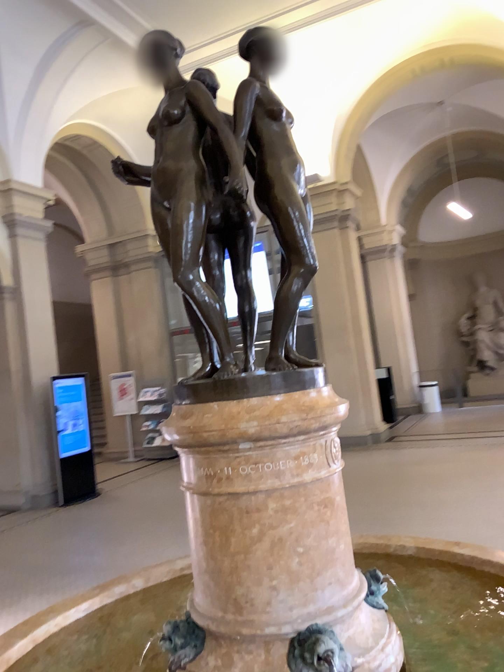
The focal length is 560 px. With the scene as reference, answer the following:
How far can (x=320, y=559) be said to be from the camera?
1.40 metres

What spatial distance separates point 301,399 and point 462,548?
1.13 m

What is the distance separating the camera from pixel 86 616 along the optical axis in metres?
2.06

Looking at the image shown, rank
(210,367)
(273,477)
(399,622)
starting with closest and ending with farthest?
(273,477), (210,367), (399,622)

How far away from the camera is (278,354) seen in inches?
59.6

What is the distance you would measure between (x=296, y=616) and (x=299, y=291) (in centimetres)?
81

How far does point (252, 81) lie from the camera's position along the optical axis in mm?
1562

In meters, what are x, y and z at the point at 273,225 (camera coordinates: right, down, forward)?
(0.05, -0.29, 1.50)

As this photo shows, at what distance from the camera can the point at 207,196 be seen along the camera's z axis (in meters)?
1.55

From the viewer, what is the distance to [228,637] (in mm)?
1380

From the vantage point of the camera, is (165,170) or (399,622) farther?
(399,622)

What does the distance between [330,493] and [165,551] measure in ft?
4.27

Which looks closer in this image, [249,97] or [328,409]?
[328,409]

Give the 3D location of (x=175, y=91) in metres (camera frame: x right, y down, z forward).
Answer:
(-0.21, -0.66, 1.51)

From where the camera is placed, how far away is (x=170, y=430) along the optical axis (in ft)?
4.87

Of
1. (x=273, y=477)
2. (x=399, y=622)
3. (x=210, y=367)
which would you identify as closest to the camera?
(x=273, y=477)

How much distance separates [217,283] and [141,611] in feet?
4.45

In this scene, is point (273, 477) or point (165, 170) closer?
point (273, 477)

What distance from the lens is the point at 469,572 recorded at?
6.80ft

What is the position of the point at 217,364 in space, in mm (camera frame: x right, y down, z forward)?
(-93, 82, 1484)

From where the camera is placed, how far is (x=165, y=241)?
1481 mm

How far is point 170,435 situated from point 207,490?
0.59 ft

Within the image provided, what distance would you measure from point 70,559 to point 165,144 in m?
1.83
